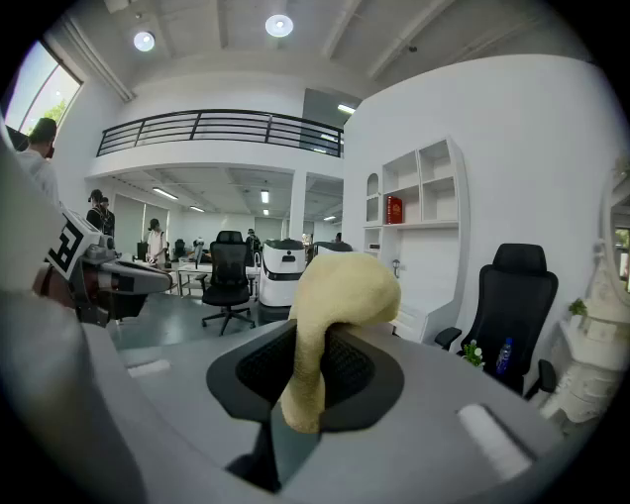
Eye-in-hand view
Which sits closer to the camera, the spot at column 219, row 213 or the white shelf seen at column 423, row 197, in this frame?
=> The white shelf seen at column 423, row 197, by the look of it.
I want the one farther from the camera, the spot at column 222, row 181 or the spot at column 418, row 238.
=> The spot at column 222, row 181 sits farther back.
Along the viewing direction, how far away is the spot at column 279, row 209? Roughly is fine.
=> That's 4.5 m.
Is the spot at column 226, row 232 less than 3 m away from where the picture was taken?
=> yes
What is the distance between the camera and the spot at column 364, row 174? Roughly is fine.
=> Estimated at 2.0 m.
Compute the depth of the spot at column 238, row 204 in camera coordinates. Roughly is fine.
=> Depth: 4.4 m.
